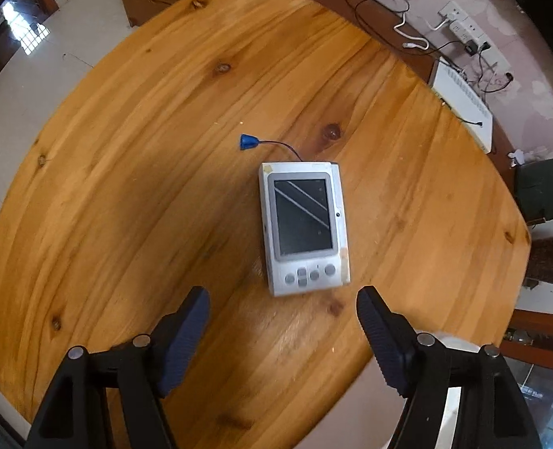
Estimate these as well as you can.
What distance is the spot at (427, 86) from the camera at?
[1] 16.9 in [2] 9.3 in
2
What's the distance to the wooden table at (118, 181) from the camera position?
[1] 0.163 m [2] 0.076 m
1
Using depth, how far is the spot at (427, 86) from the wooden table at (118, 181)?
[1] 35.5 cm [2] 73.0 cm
1
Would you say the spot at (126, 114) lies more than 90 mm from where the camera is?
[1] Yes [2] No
1
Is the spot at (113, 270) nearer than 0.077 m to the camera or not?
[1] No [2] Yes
1
